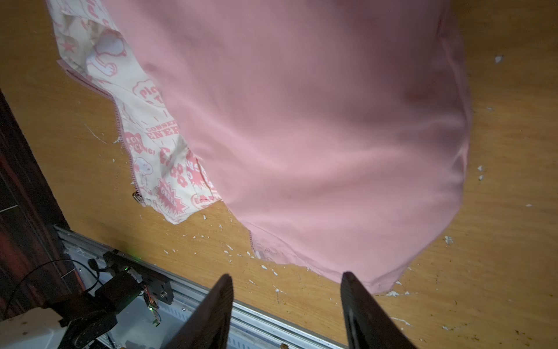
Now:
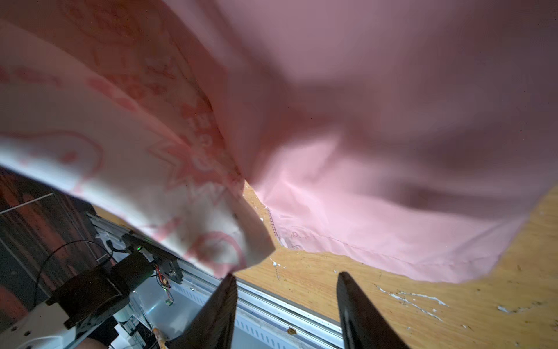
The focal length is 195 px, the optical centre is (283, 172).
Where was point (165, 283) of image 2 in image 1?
[152, 303]
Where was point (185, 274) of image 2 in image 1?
[176, 295]
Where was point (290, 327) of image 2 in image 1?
[283, 343]
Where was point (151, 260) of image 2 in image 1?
[140, 281]
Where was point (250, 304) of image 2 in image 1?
[245, 323]
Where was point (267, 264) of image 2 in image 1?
[270, 290]
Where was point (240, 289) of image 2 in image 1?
[237, 310]
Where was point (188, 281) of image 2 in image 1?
[180, 302]
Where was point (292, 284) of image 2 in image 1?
[291, 307]
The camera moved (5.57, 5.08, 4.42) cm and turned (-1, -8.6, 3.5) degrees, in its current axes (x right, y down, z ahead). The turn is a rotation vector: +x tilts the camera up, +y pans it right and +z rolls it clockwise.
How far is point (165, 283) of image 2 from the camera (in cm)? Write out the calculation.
Match in image 1: (152, 303)
Lens distortion: small, but non-square pixels can throw off triangulation
Estimated depth ≈ 43.5 cm
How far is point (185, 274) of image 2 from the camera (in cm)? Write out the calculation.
Match in image 1: (176, 295)
Lens distortion: small, but non-square pixels can throw off triangulation
Estimated depth ≈ 40.2 cm
